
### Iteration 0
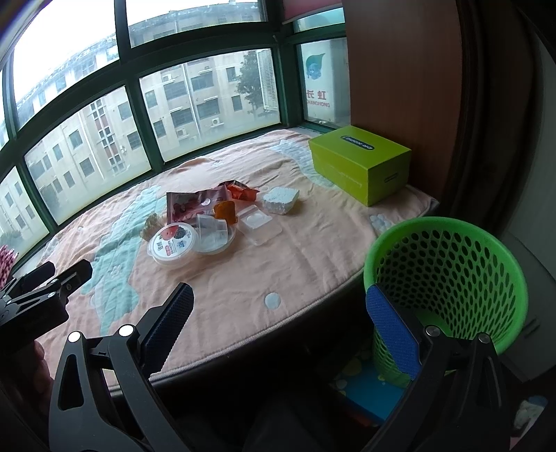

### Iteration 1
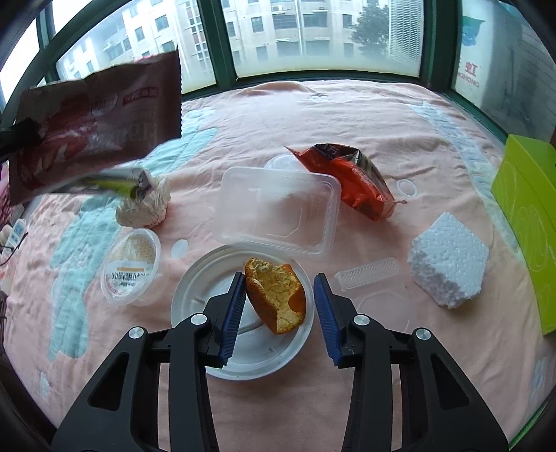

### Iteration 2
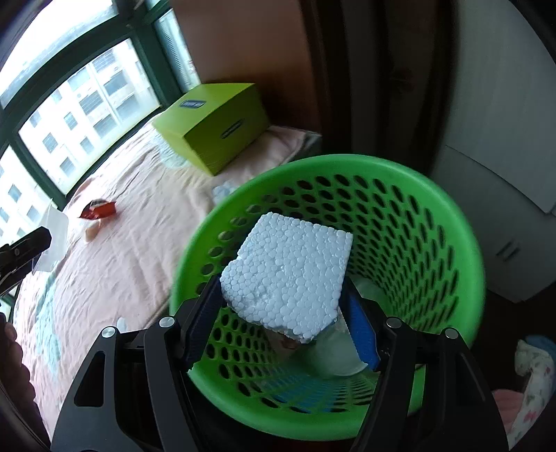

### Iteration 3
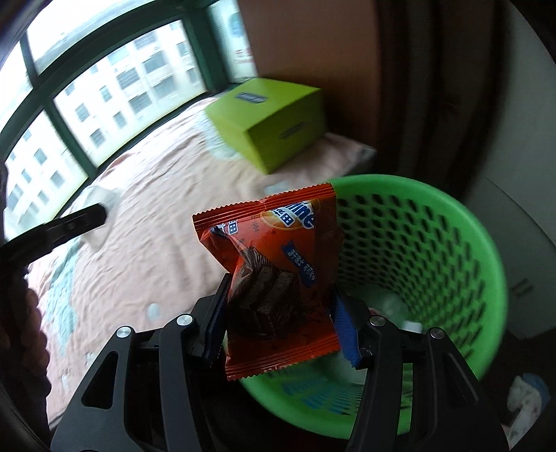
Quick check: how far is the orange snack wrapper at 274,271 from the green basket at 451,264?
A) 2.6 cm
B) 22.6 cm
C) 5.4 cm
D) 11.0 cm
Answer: B) 22.6 cm
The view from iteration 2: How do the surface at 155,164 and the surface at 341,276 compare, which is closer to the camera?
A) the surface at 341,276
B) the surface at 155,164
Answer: A) the surface at 341,276
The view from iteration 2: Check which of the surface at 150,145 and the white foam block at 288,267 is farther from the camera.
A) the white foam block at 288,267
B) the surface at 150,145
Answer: B) the surface at 150,145
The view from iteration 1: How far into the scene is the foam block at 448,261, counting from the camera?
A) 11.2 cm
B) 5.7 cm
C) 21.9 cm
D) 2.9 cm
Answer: A) 11.2 cm
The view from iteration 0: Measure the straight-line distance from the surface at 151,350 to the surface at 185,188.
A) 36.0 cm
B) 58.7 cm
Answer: B) 58.7 cm
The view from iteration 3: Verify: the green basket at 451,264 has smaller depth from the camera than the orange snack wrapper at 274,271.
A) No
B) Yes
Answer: A) No
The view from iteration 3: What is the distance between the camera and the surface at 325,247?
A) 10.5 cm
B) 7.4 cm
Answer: A) 10.5 cm
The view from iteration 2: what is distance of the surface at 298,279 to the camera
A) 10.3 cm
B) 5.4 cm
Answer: A) 10.3 cm
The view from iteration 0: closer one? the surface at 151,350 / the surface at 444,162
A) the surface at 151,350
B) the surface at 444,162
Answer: A) the surface at 151,350
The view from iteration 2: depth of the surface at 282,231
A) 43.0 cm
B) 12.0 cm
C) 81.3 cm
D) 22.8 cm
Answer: B) 12.0 cm
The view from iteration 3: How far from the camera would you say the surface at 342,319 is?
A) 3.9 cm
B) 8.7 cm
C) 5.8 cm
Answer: B) 8.7 cm
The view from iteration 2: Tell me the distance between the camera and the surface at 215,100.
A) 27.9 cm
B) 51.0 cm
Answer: A) 27.9 cm
